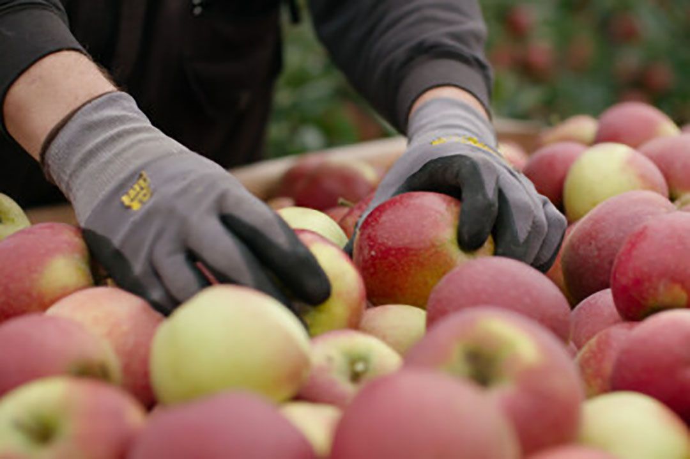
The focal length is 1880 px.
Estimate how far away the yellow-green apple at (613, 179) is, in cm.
139.3
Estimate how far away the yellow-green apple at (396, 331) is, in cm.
115.3
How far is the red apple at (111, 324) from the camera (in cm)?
109.1
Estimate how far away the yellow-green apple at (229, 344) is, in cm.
102.1
